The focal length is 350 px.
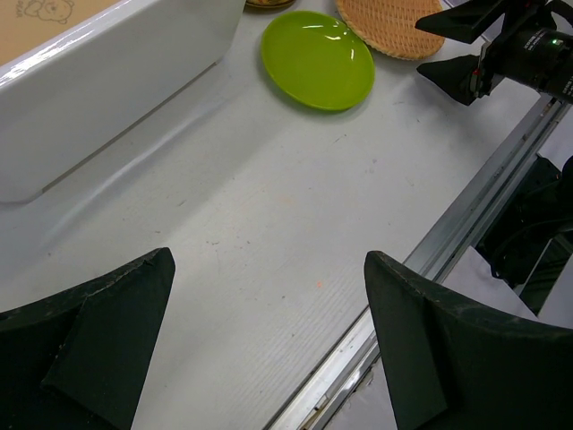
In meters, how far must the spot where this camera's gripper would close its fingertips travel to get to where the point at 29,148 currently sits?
0.21

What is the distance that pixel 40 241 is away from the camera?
31.4cm

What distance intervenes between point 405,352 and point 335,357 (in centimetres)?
27.0

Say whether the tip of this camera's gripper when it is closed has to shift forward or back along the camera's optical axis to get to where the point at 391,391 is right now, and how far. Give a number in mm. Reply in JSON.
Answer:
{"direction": "back", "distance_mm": 35}

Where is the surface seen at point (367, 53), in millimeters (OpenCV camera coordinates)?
(118, -221, 468)

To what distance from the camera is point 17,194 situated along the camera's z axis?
292 millimetres

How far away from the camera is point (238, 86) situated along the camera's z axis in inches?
16.44

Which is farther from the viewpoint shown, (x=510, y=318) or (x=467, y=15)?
(x=467, y=15)

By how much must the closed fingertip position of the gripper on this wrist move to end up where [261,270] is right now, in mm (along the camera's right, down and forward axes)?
(-13, 37, 208)

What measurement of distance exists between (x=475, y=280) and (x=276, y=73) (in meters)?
0.35

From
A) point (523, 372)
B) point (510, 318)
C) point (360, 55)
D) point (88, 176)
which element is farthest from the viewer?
point (360, 55)

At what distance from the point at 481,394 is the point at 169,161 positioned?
1.155 ft

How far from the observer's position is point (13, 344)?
63 mm

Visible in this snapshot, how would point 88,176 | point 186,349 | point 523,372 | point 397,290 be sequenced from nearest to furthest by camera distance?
point 523,372, point 397,290, point 186,349, point 88,176

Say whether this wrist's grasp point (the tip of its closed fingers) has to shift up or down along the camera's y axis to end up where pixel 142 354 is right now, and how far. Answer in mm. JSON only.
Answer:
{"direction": "down", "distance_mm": 30}

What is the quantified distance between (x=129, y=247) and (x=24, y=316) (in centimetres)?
27.0

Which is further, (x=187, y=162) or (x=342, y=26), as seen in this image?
(x=342, y=26)

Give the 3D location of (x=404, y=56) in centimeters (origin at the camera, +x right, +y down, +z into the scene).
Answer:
(17.1, -22.1, 47.8)

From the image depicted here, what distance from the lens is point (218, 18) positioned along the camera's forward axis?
32.2 centimetres

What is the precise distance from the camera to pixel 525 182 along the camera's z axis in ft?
1.59

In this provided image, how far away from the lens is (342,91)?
1.467ft

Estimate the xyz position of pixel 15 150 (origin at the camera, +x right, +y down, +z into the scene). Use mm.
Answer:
(-182, -47, 239)

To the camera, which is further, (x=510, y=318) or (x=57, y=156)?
(x=57, y=156)

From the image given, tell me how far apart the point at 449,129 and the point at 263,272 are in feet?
1.09

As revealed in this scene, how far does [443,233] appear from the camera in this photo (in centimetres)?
42.8

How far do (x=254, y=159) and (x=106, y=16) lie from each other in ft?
0.68

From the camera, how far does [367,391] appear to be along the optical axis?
0.35 m
